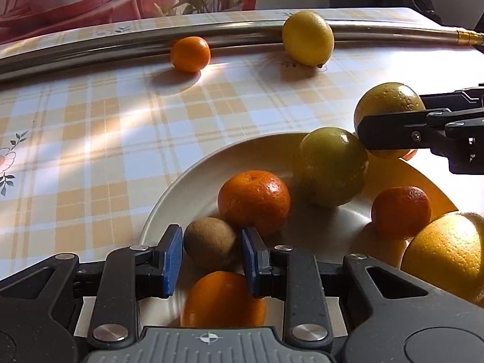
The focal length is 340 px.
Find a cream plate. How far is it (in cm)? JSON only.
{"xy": [340, 231], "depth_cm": 18.8}
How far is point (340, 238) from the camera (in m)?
0.184
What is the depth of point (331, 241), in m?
0.183
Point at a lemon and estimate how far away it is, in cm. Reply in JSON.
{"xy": [307, 38], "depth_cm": 31.8}
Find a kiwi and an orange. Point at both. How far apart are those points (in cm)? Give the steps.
Kiwi: pixel (209, 239), depth ~ 14.9 cm
Orange: pixel (252, 199), depth ~ 16.7 cm
Difference in the image plane ~ 2.7 cm
Depth difference = 16.7 - 14.9 = 1.8 cm
Straight-line distance = sqrt(difference in the image plane**2 + depth difference**2) = sqrt(2.7**2 + 1.8**2) = 3.2 cm
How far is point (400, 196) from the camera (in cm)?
17.1
